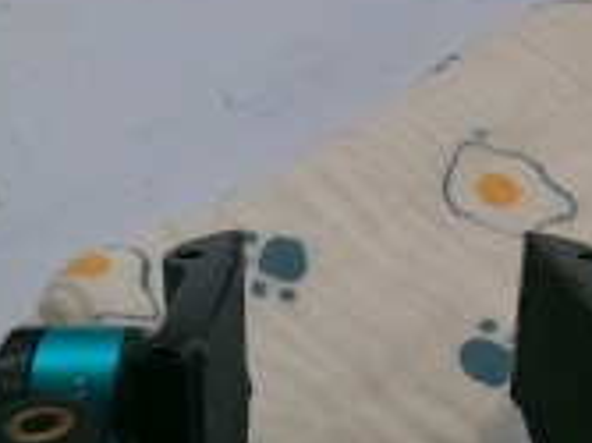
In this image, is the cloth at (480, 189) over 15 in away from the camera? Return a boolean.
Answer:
False
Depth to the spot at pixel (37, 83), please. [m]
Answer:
0.204 m.
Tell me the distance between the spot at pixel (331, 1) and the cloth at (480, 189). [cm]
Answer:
Straight line: 10.1 cm.
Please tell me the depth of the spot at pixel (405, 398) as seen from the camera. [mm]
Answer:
It's 129 mm away.
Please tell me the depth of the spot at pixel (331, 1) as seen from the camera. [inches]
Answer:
That's 9.6 in.
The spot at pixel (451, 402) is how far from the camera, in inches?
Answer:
Roughly 5.1 in.
